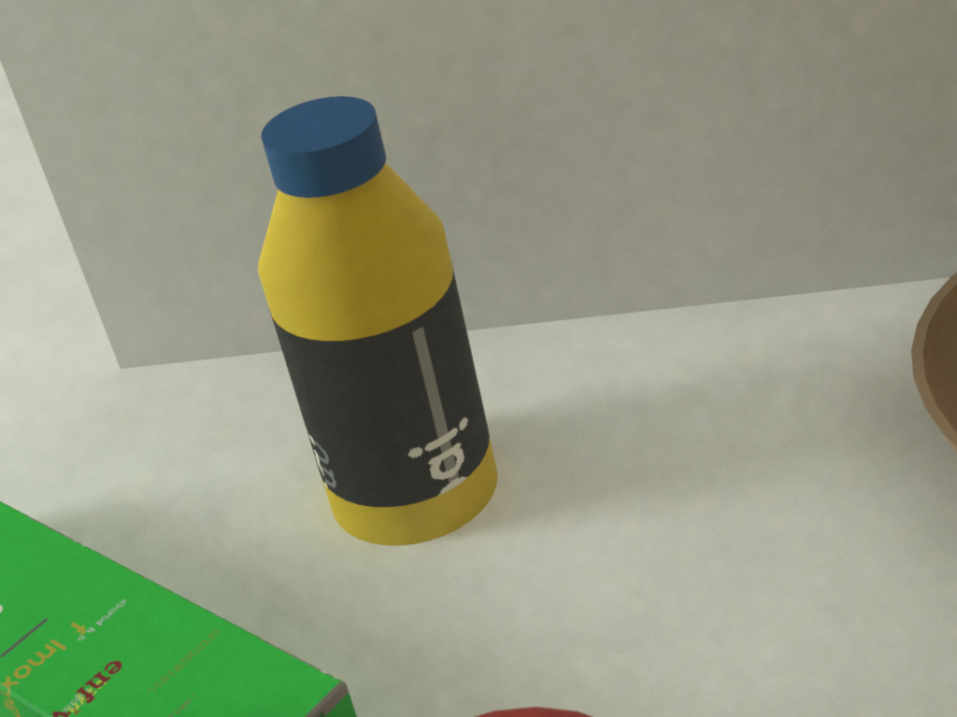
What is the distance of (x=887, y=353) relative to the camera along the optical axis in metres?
0.469

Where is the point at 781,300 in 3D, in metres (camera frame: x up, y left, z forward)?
(0.019, -0.101, 0.501)

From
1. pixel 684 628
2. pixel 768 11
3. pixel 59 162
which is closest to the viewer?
pixel 684 628

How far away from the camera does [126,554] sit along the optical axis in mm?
454

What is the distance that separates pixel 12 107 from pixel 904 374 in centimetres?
48.0

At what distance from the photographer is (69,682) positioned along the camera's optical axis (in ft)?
1.184

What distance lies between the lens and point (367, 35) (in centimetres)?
45.7

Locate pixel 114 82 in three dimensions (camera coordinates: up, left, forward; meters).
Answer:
(0.086, 0.114, 0.471)

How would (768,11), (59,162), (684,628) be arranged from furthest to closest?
1. (59,162)
2. (768,11)
3. (684,628)

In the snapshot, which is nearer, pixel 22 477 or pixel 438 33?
pixel 438 33

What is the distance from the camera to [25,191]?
2.192ft

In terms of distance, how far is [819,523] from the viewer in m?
0.414

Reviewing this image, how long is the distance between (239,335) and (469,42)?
0.453 ft

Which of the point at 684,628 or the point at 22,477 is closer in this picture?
the point at 684,628

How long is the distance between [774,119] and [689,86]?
0.095 ft

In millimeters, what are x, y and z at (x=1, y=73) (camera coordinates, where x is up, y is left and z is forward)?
(149, 249, 788)

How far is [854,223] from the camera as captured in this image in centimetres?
48.5

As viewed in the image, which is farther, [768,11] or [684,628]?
[768,11]

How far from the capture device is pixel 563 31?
452 millimetres

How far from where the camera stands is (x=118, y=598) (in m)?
0.382

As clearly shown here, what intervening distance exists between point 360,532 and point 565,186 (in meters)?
0.131

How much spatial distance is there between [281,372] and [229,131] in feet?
0.287

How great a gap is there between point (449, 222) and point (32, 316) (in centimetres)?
18.5
